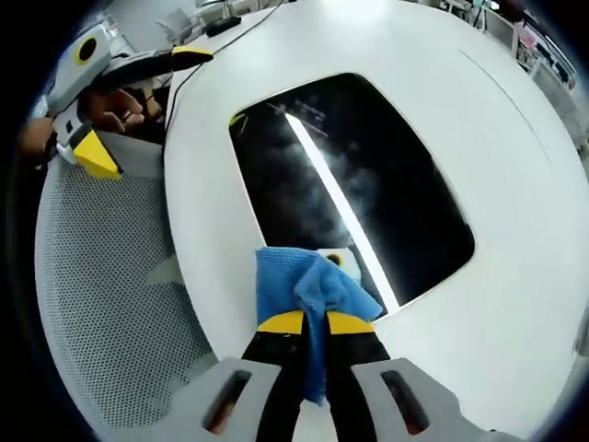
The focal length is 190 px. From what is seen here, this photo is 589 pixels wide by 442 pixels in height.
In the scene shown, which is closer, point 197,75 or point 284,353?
point 284,353

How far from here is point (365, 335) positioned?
0.075 metres

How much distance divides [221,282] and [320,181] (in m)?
0.115

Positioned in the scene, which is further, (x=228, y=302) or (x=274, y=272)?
(x=228, y=302)

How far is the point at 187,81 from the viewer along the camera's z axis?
22.1cm

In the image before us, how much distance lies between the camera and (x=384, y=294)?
12.4 cm

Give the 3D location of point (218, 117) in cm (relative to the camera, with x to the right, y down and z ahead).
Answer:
(-10.2, -12.6, 18.3)

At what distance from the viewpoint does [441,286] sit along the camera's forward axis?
12.2 centimetres

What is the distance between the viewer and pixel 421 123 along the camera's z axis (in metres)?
0.152

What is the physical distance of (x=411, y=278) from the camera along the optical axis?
0.406ft

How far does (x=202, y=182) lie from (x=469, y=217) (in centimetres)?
25.2

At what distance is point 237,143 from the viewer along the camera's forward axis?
0.543 feet

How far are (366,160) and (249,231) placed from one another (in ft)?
0.360

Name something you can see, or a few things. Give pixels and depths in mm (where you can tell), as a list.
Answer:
- blue cleaning cloth (308, 287): 109 mm
- round white table (515, 230)
- grey mesh chair seat (101, 295)
- dark rectangular mirror (345, 198)

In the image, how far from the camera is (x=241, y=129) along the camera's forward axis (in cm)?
16.9

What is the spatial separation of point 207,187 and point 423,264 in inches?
7.75

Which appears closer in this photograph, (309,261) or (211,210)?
(309,261)

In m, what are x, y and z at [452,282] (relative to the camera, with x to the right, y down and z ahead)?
(0.119, 0.046, 0.122)
